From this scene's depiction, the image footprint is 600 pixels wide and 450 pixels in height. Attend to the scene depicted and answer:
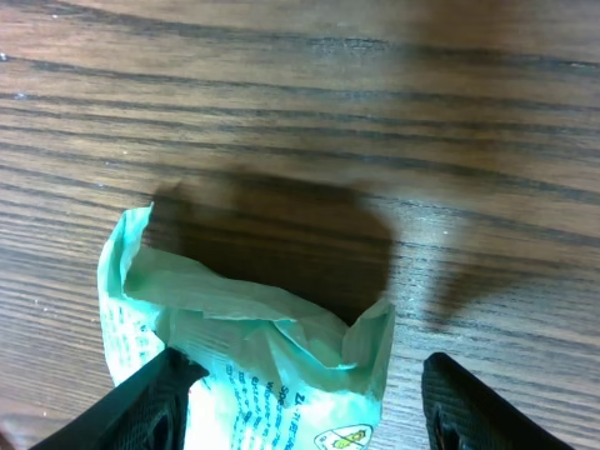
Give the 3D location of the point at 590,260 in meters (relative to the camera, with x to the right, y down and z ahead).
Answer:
(0.061, 0.008, 0.082)

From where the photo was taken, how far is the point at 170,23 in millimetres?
80

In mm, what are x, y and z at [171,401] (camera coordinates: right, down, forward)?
(-27, 37, 85)

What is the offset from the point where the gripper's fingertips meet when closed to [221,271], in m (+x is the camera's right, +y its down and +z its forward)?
(-0.025, -0.022, 0.017)

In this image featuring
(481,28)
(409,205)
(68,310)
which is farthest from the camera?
(68,310)

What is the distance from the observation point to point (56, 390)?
17.2 cm

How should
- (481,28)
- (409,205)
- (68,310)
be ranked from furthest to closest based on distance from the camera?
1. (68,310)
2. (409,205)
3. (481,28)

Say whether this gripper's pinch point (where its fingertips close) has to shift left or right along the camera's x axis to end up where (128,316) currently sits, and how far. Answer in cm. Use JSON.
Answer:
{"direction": "left", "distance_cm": 4.3}

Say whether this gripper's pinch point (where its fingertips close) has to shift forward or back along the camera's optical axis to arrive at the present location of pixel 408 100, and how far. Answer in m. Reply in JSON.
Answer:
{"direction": "back", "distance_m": 0.019}

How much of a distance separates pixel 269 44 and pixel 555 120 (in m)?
0.055

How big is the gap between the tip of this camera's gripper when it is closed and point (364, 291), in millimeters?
23

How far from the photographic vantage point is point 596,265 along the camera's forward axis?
8.3 cm

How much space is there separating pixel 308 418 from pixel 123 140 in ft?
0.249

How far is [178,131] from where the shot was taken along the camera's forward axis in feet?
0.304

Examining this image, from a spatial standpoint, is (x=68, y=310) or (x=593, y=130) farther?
(x=68, y=310)

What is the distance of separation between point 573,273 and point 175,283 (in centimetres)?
8.9

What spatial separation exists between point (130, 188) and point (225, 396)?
56 millimetres

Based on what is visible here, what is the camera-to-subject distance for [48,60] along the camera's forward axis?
0.302 ft

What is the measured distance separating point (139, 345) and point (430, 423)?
70 millimetres

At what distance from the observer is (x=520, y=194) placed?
0.079 meters

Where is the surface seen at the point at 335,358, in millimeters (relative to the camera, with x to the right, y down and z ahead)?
(8, 28, 85)

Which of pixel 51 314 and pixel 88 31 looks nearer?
pixel 88 31

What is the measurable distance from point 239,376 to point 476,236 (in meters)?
0.059

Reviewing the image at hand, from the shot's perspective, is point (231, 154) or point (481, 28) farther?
point (231, 154)

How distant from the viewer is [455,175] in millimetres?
81

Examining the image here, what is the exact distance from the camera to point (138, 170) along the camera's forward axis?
0.101 meters

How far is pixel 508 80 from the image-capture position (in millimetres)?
70
